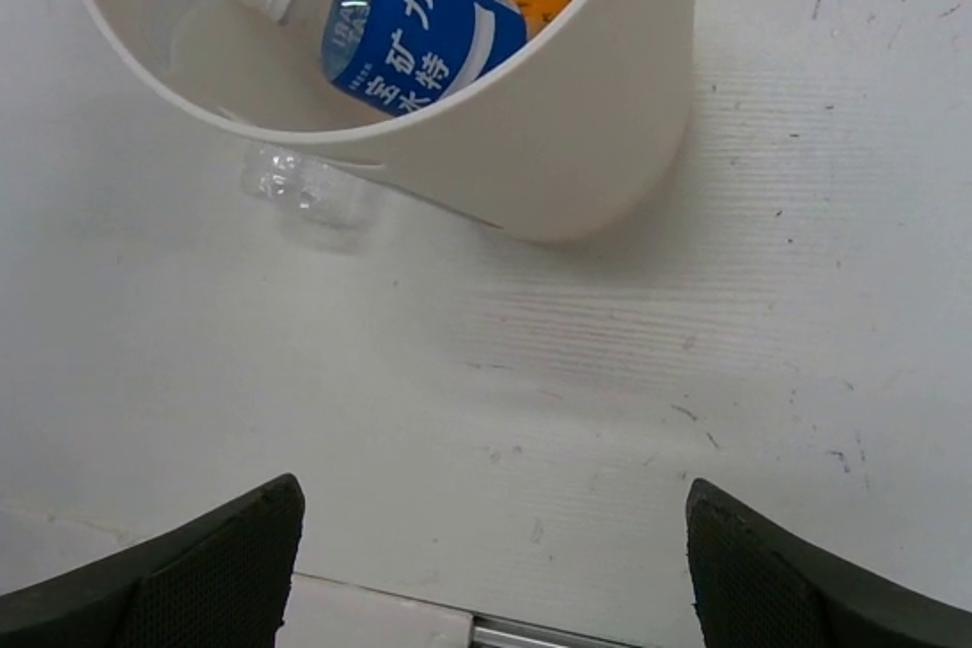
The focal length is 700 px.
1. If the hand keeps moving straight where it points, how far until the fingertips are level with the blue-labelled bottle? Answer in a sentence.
That'd be 20.1 centimeters.
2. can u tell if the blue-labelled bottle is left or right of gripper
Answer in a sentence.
For the blue-labelled bottle, it's left.
